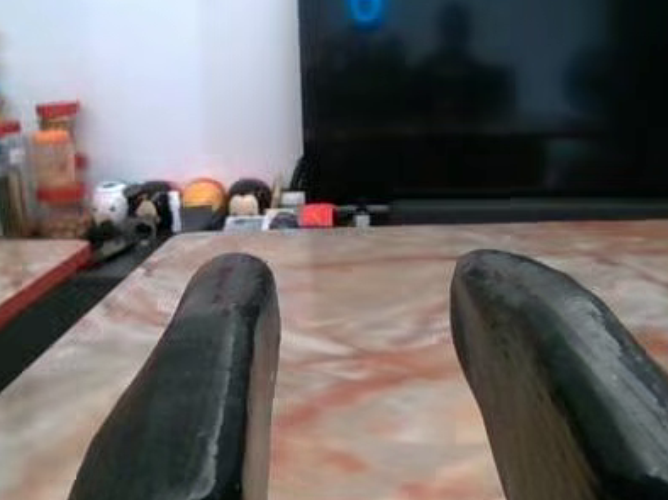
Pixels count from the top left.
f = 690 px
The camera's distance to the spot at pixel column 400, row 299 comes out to 604 millimeters.
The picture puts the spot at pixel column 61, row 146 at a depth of 1362 millimeters.
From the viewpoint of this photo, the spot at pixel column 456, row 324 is 106 millimeters away.
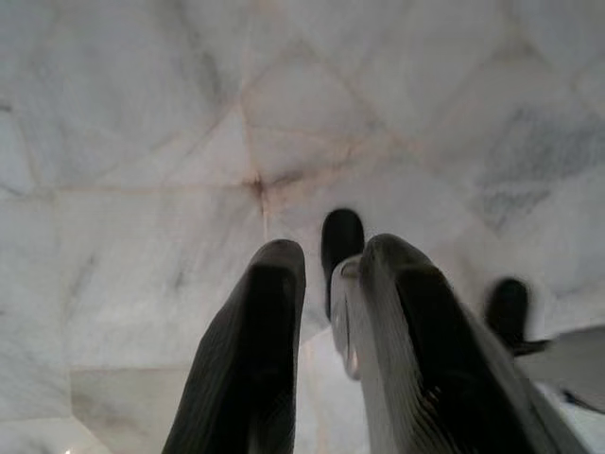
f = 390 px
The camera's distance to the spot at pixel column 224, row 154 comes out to 654 millimeters.
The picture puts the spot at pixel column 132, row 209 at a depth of 665 millimeters.
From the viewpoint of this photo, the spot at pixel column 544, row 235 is 646 millimeters away.
